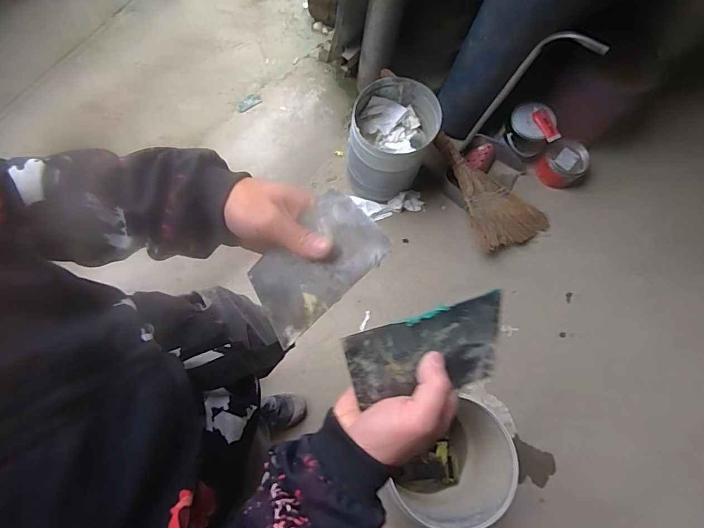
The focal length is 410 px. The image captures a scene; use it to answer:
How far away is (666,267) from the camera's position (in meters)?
1.56

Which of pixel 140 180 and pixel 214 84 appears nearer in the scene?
pixel 140 180

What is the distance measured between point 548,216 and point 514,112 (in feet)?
1.31

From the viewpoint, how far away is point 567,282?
154.4cm

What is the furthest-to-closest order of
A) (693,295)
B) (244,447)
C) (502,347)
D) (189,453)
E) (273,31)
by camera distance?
(273,31) > (693,295) > (502,347) > (244,447) > (189,453)

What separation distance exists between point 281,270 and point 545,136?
4.759 ft

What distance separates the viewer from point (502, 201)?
1525mm

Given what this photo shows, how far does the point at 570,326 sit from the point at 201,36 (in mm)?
1829

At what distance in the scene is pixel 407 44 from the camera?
1.52m

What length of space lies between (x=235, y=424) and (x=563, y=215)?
1.51m

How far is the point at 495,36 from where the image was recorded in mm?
1216

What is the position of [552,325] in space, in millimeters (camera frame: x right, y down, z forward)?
(678, 212, 1485)

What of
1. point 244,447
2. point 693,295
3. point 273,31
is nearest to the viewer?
point 244,447

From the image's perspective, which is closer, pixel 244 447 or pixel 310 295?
pixel 310 295

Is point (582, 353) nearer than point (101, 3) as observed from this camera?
Yes

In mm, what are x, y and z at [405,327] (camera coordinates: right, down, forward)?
(38, 46, 306)

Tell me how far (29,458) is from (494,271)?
1474 millimetres

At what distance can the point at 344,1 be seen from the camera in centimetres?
132.1

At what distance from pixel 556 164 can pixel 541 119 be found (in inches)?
6.80

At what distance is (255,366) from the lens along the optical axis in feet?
1.61

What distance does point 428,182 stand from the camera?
5.024 feet

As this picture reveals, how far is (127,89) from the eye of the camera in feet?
5.29

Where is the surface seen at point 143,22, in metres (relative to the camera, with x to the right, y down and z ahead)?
(-0.894, -1.035, 1.697)
